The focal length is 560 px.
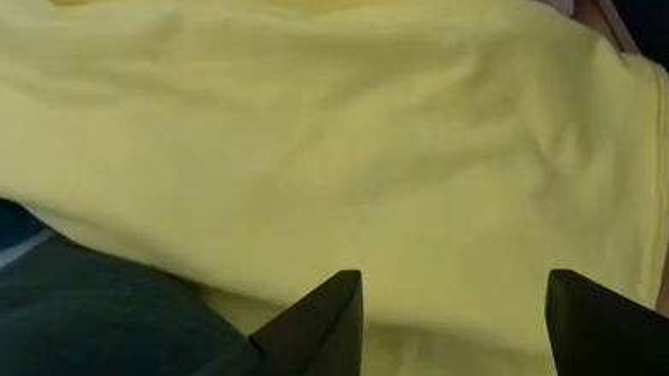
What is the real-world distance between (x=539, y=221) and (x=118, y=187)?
15.7 centimetres

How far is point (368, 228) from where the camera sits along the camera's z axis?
8.15 inches

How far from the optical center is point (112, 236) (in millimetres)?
215

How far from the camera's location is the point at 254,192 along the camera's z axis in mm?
216

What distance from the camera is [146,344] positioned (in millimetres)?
182

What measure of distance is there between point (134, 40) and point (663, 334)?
0.719 feet

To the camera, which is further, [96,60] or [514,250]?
[96,60]

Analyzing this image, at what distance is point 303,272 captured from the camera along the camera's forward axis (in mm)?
205

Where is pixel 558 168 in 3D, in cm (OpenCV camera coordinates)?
(8.6, -0.8, 20.4)

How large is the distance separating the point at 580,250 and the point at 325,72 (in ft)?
0.390

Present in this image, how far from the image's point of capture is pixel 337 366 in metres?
0.082

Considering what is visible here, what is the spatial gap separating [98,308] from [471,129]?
0.471 ft

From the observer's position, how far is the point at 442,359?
0.219 m

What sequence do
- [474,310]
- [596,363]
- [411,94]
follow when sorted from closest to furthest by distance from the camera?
[596,363]
[474,310]
[411,94]

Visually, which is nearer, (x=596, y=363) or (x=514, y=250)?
(x=596, y=363)

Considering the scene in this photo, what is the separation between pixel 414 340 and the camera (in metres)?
0.223

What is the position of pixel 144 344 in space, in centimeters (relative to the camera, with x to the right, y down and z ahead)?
(-5.9, 4.9, 18.1)

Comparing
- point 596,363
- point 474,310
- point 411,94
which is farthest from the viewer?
point 411,94

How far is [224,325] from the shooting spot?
0.669 ft

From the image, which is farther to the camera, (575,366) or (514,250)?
(514,250)

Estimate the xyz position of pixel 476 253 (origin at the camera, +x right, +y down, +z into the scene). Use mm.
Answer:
(51, 24, 194)

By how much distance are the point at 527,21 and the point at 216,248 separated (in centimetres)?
14.8

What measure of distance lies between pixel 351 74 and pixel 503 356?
12.2cm
